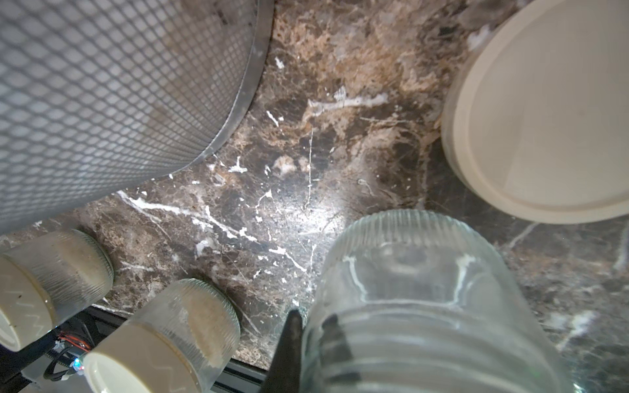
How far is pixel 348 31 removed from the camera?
106 millimetres

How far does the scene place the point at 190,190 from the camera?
0.561ft

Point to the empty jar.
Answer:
(426, 289)

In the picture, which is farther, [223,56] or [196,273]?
[196,273]

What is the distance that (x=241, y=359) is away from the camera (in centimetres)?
22.0

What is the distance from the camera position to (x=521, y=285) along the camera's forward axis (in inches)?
4.63

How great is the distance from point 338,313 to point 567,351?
149 millimetres

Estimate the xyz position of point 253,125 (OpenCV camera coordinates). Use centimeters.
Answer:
(-3.7, -4.0, 13.7)

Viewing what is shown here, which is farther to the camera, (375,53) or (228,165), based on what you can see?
(228,165)

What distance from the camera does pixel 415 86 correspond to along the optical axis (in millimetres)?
105

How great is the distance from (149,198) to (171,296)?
78 millimetres

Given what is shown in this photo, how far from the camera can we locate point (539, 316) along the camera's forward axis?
11.9 cm

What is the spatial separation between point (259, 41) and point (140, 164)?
0.256 feet

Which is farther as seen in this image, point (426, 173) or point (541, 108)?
point (426, 173)

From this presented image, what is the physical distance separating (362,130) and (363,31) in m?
0.042

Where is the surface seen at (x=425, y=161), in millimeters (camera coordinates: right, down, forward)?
(58, -16, 113)

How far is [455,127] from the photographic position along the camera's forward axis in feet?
0.290

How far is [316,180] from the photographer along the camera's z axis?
13.5 cm
